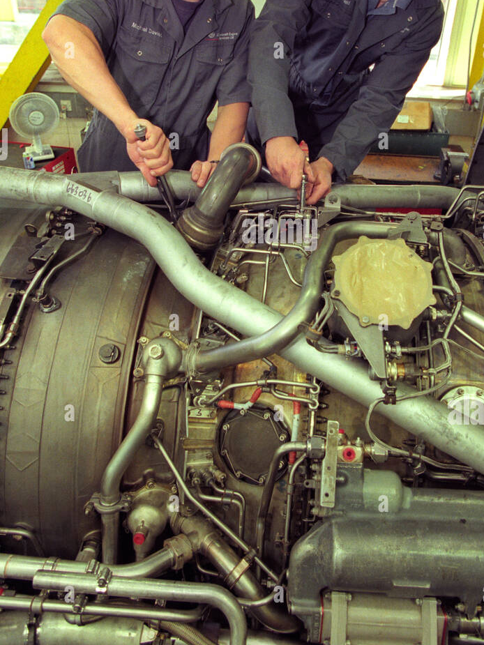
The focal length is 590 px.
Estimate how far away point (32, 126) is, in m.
3.32
